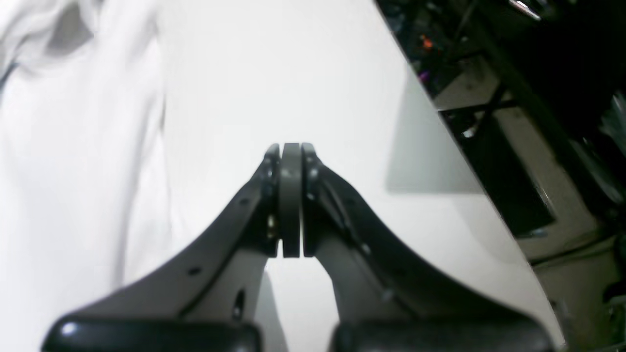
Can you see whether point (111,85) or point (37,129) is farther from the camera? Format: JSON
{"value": "point (111,85)"}

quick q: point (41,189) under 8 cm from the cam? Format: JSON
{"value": false}

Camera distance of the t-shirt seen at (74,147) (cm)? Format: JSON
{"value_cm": 18.0}

